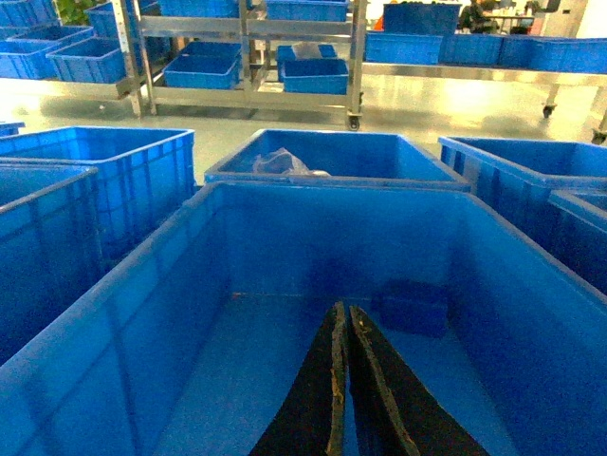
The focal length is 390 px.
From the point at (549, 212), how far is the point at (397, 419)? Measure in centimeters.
It's about 51.0cm.
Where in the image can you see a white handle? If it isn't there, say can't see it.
can't see it
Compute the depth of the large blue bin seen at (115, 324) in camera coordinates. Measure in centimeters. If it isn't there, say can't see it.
About 23.3cm.
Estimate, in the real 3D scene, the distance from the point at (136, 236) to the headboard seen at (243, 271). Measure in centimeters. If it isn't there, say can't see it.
can't see it
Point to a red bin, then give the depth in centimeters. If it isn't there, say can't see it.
can't see it
